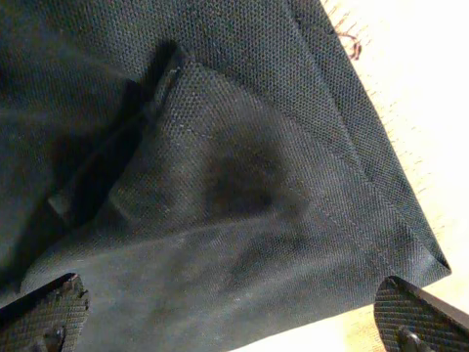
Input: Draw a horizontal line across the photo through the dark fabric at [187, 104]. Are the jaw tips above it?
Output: No.
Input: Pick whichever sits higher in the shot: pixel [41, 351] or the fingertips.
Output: The fingertips.
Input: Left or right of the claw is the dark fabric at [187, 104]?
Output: Left.
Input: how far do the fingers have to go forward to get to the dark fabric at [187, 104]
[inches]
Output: 0.7 inches.
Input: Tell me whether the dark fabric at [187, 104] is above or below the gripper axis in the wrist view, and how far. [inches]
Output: 2.1 inches up.
